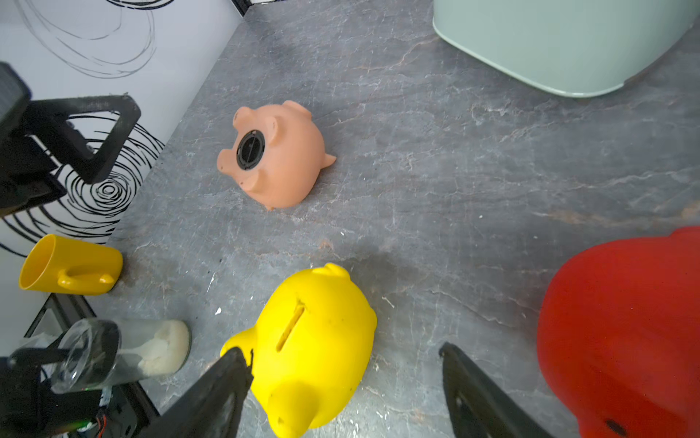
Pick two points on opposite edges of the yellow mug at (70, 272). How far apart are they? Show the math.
Physical span ≈ 8.0 cm
Opposite edges: (68, 293), (75, 239)
Span in the image = √((75 − 68)² + (293 − 239)²) = 54 px
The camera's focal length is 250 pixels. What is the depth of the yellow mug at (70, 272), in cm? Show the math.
Distance from the camera = focal length × physical span ÷ span in the image = 250 × 8.0 ÷ 54 = 37.0 cm
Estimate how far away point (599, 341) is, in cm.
12.0
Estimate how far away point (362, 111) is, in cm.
35.3
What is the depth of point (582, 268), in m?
0.15
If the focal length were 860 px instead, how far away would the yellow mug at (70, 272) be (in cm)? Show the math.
Distance from the camera = focal length × physical span ÷ span in the image = 860 × 8.0 ÷ 54 = 127.4 cm
